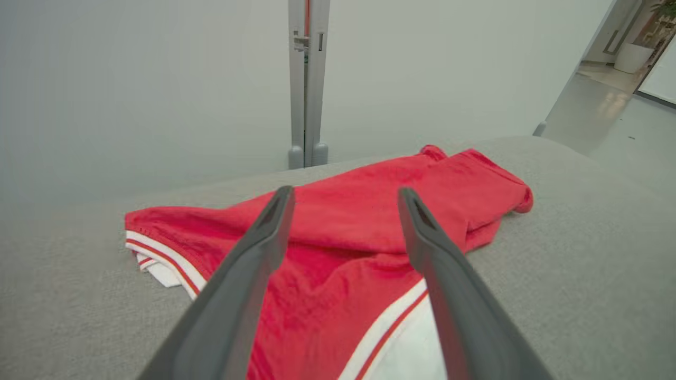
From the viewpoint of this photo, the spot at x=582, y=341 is 21.6cm away.
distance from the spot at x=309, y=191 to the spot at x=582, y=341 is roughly 30.6cm
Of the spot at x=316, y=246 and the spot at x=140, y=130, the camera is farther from the spot at x=140, y=130.
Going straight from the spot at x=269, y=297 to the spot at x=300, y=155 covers 47.6cm.
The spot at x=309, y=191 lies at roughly 32.7cm from the camera.
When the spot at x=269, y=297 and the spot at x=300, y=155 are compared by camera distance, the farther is the spot at x=300, y=155.
